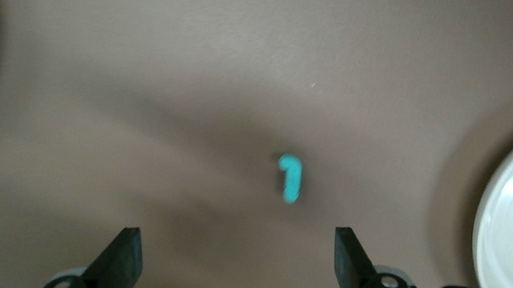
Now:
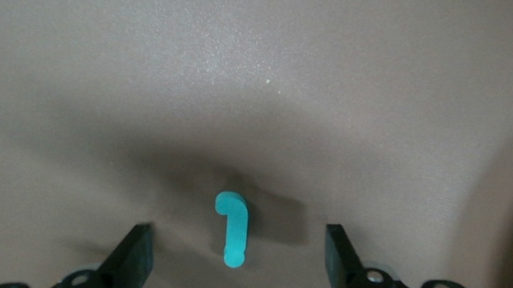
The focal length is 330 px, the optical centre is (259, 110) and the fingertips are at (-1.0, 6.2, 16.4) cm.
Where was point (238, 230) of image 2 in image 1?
[294, 179]
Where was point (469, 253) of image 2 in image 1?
[445, 195]
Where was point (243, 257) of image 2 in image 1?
[297, 196]
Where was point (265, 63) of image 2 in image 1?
[312, 72]
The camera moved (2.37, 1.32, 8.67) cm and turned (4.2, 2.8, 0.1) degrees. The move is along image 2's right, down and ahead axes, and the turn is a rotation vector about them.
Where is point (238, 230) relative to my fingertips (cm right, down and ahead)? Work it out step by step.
Match in image 1: (294, 179)
Lens distortion: small
With the camera's turn undone = (294, 179) rotated by (-4.2, -2.8, -0.1) degrees = (278, 204)
Disparity in x = 278 - 238 = 40 px
Pixels from centre = 278 - 259 = 19 px
Depth = (focal length * move right - pixels from centre * move ahead) / disparity = (330 * 2.37 - 19 * 8.67) / 40 = (782.1 - 164.73) / 40 = 617.37 / 40 = 15.4 cm
Right of the camera = (x - centre x) * depth / focal length = (238 - 259) * 15.4 / 330 = -1.0 cm
Down from the camera = (y - centre y) * depth / focal length = (230 - 110) * 15.4 / 330 = 5.6 cm
Offset = (right, down, depth) - fingertips = (-1.0, 5.6, 15.4) - (-1.0, 6.2, 16.4) = (0.0, -0.6, -1.0) cm
Between the fingers? yes
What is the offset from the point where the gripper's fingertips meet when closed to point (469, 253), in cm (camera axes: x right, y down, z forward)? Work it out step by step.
Match in image 1: (445, 195)
Lens distortion: small
With the camera's turn undone = (445, 195) rotated by (-4.2, -2.8, -0.1) degrees = (428, 218)
Disparity in x = 428 - 469 = -41 px
Pixels from centre = 428 - 259 = 169 px
Depth = (focal length * move right - pixels from centre * move ahead) / disparity = (330 * 2.37 - 169 * 8.67) / (-41) = (782.1 - 1465.23) / (-41) = -683.13 / (-41) = 16.7 cm
Right of the camera ~ 10.7 cm
Down from the camera ~ 7.4 cm
Offset = (right, down, depth) - fingertips = (10.7, 7.4, 16.7) - (-1.0, 6.2, 16.4) = (11.7, 1.2, 0.3) cm
Between the fingers? no
